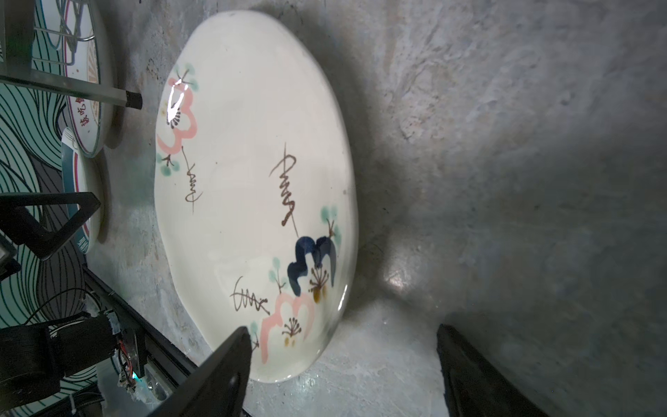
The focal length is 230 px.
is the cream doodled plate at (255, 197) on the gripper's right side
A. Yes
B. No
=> B. No
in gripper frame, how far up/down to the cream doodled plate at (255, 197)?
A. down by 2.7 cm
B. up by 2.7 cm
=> B. up by 2.7 cm
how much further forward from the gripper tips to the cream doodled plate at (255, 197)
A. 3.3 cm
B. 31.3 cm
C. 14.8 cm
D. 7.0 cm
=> D. 7.0 cm
